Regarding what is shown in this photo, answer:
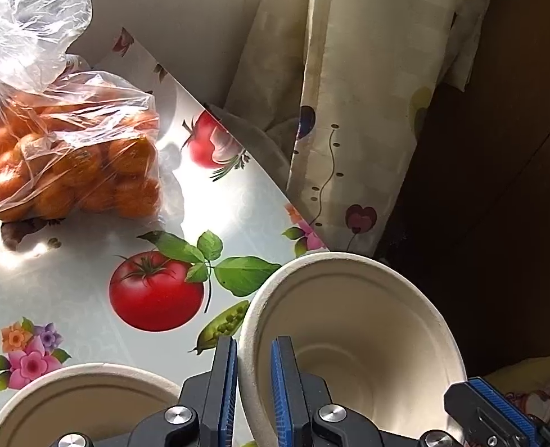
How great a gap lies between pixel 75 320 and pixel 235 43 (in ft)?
1.707

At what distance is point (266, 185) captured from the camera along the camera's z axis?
0.982ft

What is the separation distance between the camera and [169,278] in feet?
0.804

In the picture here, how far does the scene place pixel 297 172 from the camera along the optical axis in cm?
42.9

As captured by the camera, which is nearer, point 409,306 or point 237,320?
point 409,306

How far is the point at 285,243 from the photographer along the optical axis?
0.285 meters

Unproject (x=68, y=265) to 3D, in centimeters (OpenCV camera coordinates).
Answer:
(-15.3, 2.8, 22.4)

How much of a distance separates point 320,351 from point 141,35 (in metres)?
0.489

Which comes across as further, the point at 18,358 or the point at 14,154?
the point at 14,154

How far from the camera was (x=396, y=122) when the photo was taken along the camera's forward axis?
38.0 centimetres

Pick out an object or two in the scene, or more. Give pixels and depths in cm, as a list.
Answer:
- bench (39,298): 19.8 cm

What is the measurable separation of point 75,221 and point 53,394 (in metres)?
0.162

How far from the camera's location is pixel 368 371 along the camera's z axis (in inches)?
7.44

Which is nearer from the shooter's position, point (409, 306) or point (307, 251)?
point (409, 306)

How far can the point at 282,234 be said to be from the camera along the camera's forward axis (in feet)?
0.943

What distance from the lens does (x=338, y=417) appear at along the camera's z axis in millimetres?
75

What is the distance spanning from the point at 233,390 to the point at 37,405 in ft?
0.370

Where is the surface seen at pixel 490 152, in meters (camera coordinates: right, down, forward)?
(0.504, -0.178, 0.685)
